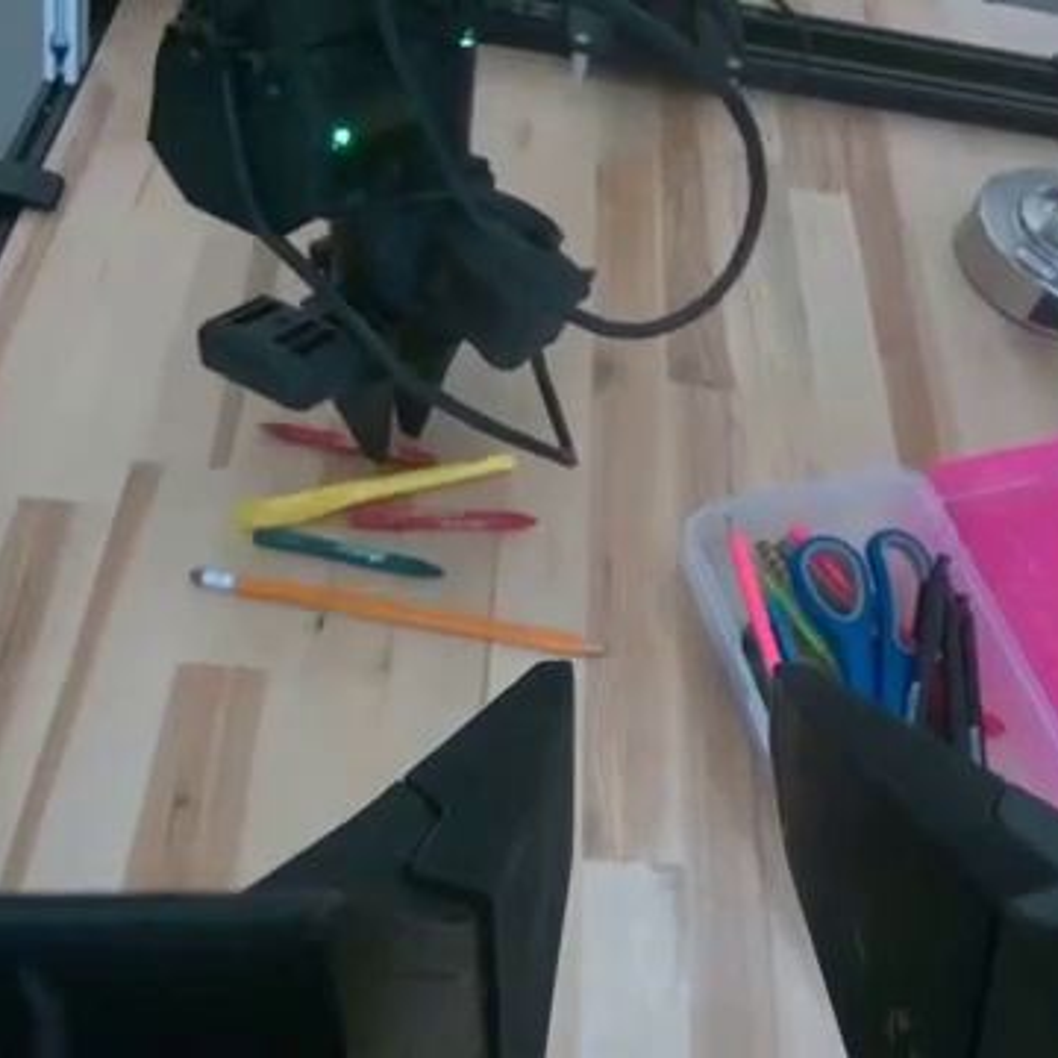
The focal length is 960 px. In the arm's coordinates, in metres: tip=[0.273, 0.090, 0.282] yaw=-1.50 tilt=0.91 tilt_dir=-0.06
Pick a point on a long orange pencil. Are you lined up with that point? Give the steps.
Long orange pencil: pixel (330, 601)
Where the gripper would land, going straight down: (475, 980)
Error right in the picture ~ -0.076 m
Error up in the picture ~ 0.157 m
Picture right, in the arm's axes = (cos(yaw), sin(yaw)) = (cos(-1.50), sin(-1.50)) = (0.071, -0.997)
Picture up, in the arm's axes = (-sin(yaw), cos(yaw)) = (0.997, 0.071)
Move = error right * picture right + error up * picture up = -0.076 * (0.071, -0.997) + 0.157 * (0.997, 0.071) = (0.151, 0.087) m
Target = tip + move = (0.273, 0.090) + (0.151, 0.087) = (0.424, 0.177) m
Distance to move = sqrt(0.151**2 + 0.087**2) = 0.174 m
Lined up (within 0.02 m)? 0.174 >= 0.02, so no
